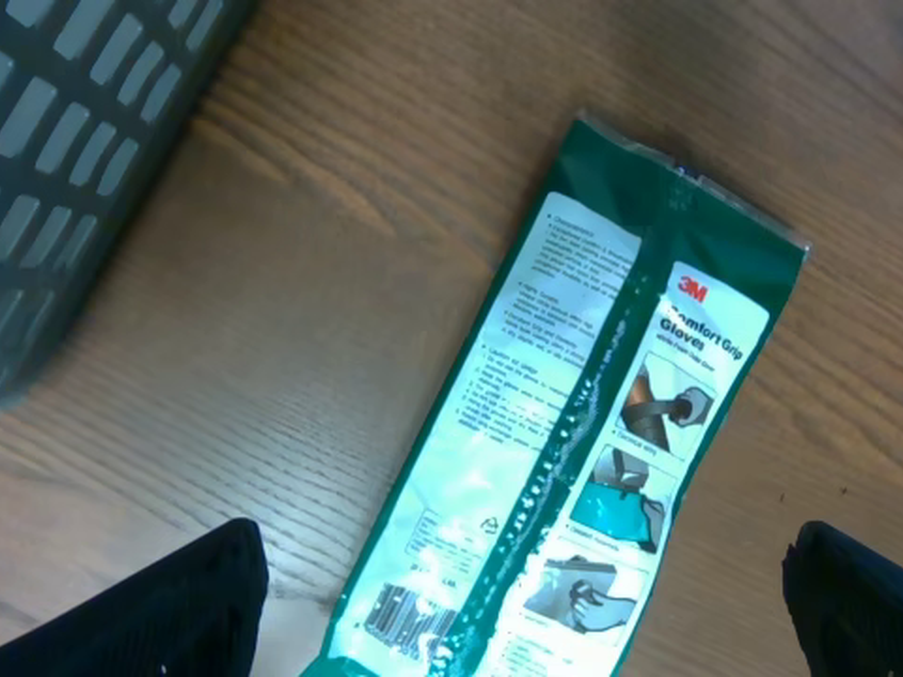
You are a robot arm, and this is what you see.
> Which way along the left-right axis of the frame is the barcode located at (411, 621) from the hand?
left
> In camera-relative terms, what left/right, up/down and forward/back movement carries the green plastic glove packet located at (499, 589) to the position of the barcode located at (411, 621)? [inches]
left by 1.6 inches, down by 0.6 inches and back by 0.0 inches
